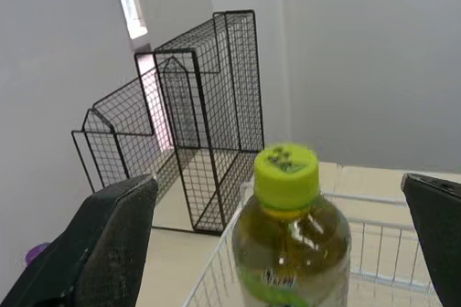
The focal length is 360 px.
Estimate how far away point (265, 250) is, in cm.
16.7
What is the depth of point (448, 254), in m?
0.081
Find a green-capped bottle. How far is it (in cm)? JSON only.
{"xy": [290, 236], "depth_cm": 16.3}
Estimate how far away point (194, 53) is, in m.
0.433
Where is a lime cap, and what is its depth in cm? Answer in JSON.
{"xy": [286, 167], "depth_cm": 15.6}
